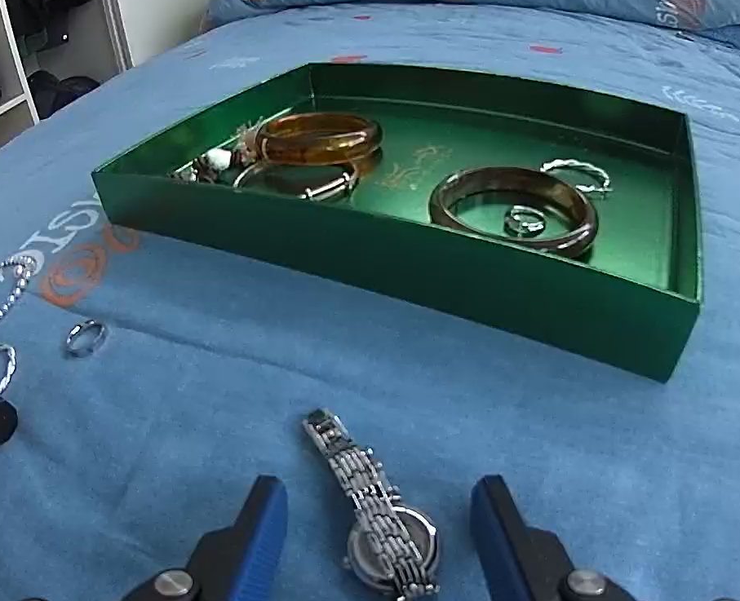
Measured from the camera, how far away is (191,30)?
57.28 inches

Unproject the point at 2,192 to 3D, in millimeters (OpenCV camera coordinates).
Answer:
(-365, -119, 393)

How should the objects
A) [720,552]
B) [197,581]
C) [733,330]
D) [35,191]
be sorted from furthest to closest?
[35,191] → [733,330] → [720,552] → [197,581]

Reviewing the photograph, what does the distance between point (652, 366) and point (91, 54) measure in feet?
5.65

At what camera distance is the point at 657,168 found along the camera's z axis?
0.27 meters

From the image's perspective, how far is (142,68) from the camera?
799 mm

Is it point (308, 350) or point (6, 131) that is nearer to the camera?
point (308, 350)

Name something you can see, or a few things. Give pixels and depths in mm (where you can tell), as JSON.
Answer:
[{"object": "link-band watch", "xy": [378, 507]}, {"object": "green tray", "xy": [387, 275], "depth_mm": 184}]

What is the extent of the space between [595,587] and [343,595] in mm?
62

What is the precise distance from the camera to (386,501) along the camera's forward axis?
11.5 cm

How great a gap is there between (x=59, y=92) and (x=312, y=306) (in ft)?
5.08

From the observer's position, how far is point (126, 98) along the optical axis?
1.937ft

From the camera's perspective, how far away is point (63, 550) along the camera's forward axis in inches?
4.61

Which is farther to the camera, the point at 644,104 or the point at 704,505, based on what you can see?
the point at 644,104

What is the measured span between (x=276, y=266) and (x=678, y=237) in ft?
0.60

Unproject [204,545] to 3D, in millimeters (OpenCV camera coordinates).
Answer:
(-33, 47, 86)

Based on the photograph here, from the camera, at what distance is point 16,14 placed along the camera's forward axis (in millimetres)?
941

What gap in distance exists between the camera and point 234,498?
0.13 metres
